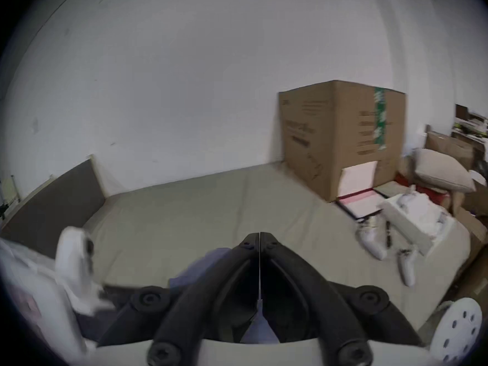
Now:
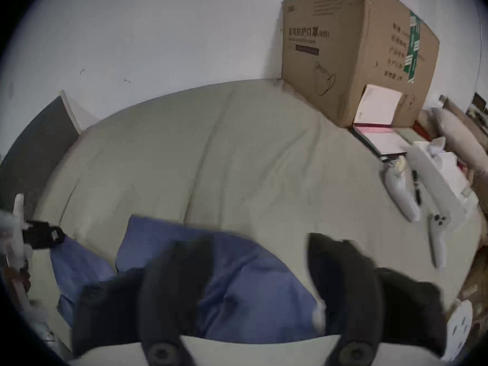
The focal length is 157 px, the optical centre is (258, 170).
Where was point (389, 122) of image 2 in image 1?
[370, 186]
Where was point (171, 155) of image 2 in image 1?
[212, 236]
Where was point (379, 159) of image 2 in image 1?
[357, 221]
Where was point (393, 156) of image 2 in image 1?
[368, 216]
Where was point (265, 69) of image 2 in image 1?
[269, 153]
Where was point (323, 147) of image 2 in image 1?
[315, 223]
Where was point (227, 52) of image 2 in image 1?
[238, 143]
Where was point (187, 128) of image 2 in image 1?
[218, 215]
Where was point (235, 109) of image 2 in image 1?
[251, 198]
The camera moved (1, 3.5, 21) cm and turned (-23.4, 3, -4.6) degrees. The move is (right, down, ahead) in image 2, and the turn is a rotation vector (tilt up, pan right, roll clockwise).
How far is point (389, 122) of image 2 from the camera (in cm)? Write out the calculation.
Same point in image 1: (370, 186)
Lens distortion: too large to triangulate
Estimated depth ≈ 44.3 cm
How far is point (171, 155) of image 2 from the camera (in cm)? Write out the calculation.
Same point in image 1: (212, 236)
Lens distortion: too large to triangulate
Estimated depth ≈ 34.9 cm
